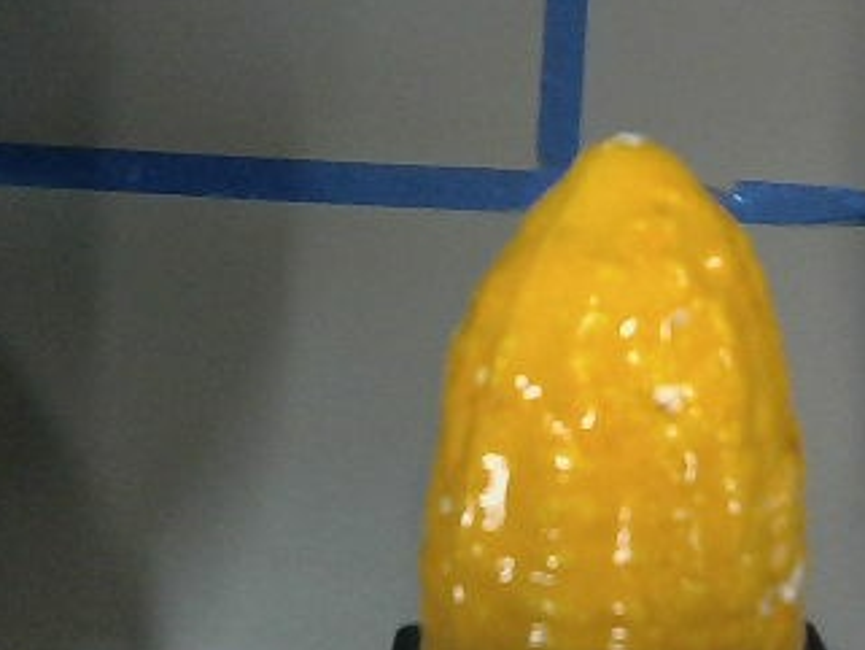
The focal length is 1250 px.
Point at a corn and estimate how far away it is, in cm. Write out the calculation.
Position in the image: (615, 503)
Endpoints: (427, 516), (801, 516)
Apparent size = 801 - 427 = 374 px
Real size ~ 3.7 cm
Distance = focal length * real size / apparent size = 1250 * 3.7 / 374 = 12.4 cm
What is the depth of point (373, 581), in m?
0.29
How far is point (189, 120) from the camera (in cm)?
29.1
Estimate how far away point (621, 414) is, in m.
0.12
